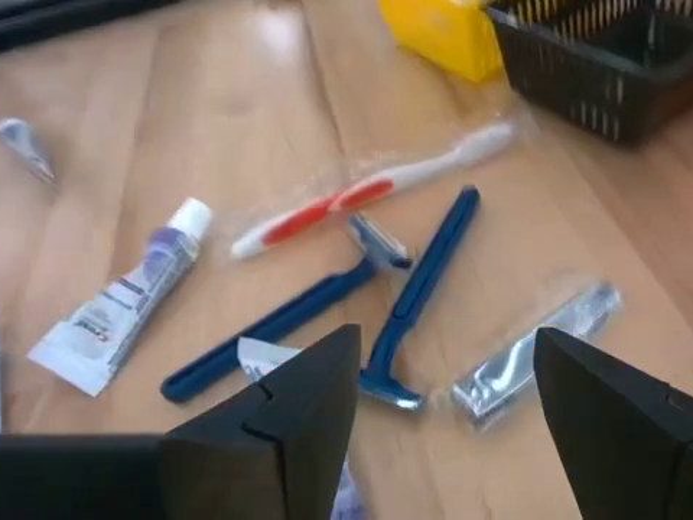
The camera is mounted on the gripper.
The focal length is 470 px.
Query: Is the tube at (81, 351) sitting left or right of the fingertips?
A: left
B: right
Result: A
Query: How far would my fingertips travel in a straight line to get to the blue razor at (380, 384)?
A: 5.1 cm
B: 7.1 cm
Result: B
Query: How much should the hand move up or down, in its own frame, to line up with the tube at (81, 351)?
A: up: 5.2 cm
B: down: 5.2 cm
Result: B
Query: how far is the tube at (81, 351) in front of gripper along the direction its pointing
A: 1.2 cm
B: 4.3 cm
C: 2.3 cm
D: 8.1 cm
Result: D
